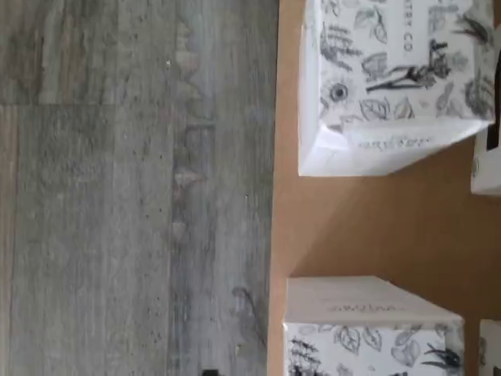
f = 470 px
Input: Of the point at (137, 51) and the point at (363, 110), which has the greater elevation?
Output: the point at (363, 110)
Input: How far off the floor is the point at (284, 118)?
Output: about 7.1 centimetres
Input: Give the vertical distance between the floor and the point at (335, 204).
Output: about 7.3 centimetres
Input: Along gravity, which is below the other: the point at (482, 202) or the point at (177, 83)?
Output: the point at (177, 83)
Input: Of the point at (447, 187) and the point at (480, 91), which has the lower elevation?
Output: the point at (447, 187)
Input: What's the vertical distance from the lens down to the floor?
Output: about 42.9 centimetres
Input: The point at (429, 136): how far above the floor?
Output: about 24.4 centimetres
